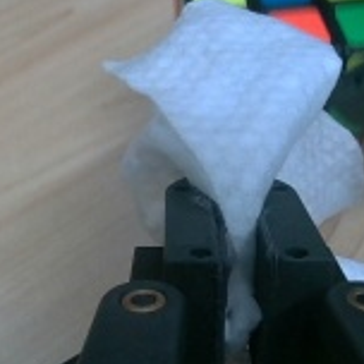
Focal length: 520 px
Input: Tell me how far into the scene the white wet wipe at (245, 94) sits, measured from the camera. Measure in inches.
Output: 3.5
Input: Tell me how far into the scene point (29, 29) sits, measured from the camera. Measure in inches.
Output: 9.2
Input: Tell me how far into the scene point (70, 77) sits, measured from the camera. Measure in inches.
Output: 8.6
Input: Tell me how far into the scene point (32, 104) sits, measured from the camera. Measure in inches.
Output: 8.3
Input: Tell me how far into the scene point (180, 338) sits, measured from the camera. Measure in inches.
Output: 2.5
Input: Tell me how far into the scene point (132, 218) sits, measured from the camera. Measure in inches.
Output: 7.1
Input: Judge whether point (271, 267) lies more than 4in away from the camera. Reply YES or NO.
Output: NO
Input: Estimate how far from the lens point (20, 166) is. Measure in inches.
Output: 7.6
